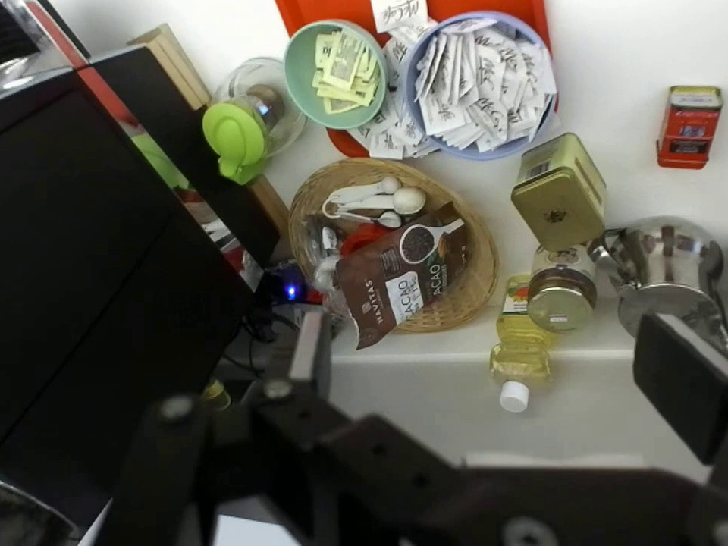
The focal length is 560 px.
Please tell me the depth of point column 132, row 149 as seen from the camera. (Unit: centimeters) 62.2 centimeters, roughly.
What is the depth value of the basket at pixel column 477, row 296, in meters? About 0.755 meters from the camera.
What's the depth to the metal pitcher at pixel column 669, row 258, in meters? Around 0.609 meters.
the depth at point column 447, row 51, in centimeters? Close to 53.3 centimeters.
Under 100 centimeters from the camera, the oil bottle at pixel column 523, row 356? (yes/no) yes
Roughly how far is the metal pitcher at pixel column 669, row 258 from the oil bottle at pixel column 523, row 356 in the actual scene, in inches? Close to 7.8 inches.
